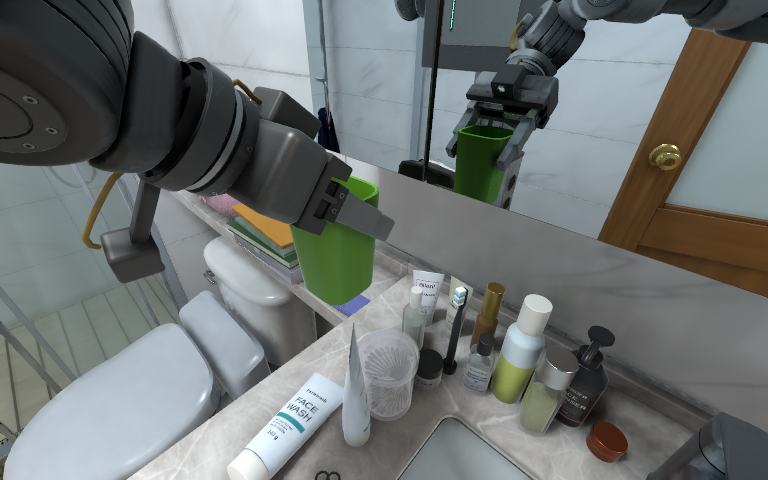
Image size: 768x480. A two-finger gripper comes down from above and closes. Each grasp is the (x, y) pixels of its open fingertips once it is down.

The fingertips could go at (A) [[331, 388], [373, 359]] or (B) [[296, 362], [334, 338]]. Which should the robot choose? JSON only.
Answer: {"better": "A", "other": "misses"}

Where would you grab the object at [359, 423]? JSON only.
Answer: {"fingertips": [[332, 384], [369, 355]]}

